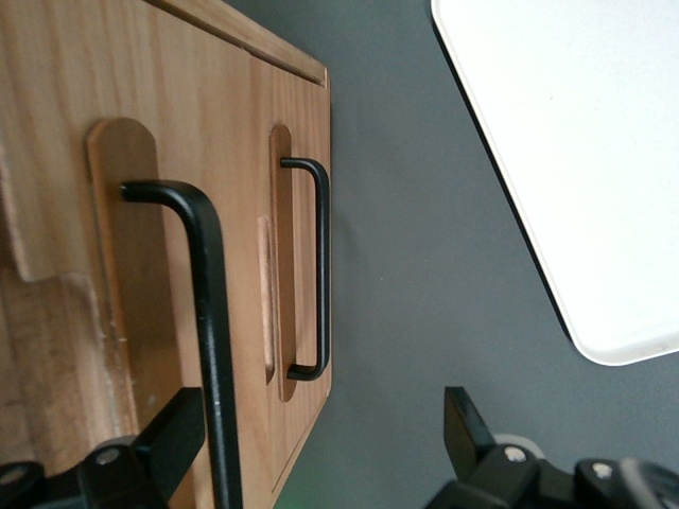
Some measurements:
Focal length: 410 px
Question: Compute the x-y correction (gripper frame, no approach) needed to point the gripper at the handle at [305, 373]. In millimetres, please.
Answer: left: 22 mm and down: 59 mm

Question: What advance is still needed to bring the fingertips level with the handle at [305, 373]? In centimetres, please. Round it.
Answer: 15 cm

